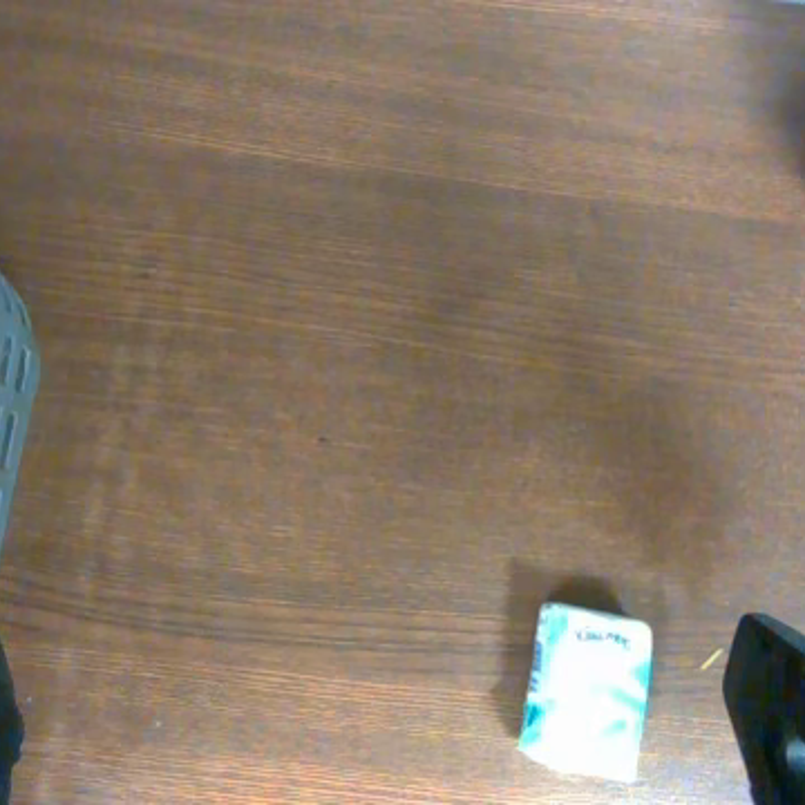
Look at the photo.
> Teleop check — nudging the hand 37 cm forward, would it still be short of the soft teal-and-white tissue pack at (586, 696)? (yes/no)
no
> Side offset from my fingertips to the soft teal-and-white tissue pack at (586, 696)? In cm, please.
10.2 cm to the right
